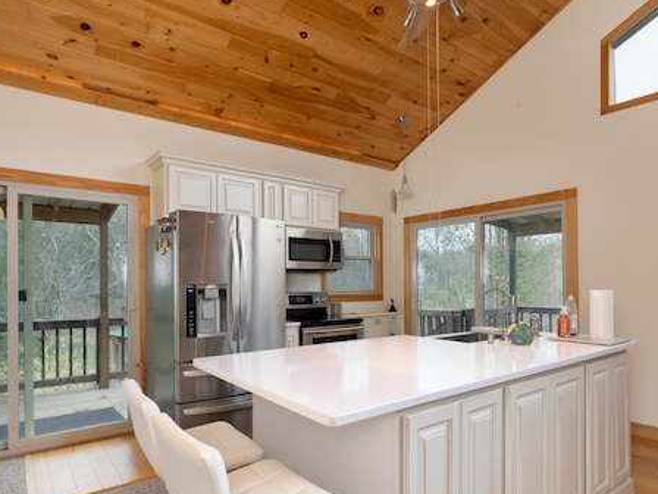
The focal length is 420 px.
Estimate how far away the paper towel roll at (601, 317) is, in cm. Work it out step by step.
Edges: (602, 289), (601, 339)
Actual size ≈ 29.5 cm
Apparent size = √((602 - 601)² + (339 - 289)²) = 50 px
Distance from the camera = focal length · actual size / apparent size = 420 · 29.5 / 50 = 247.8 cm
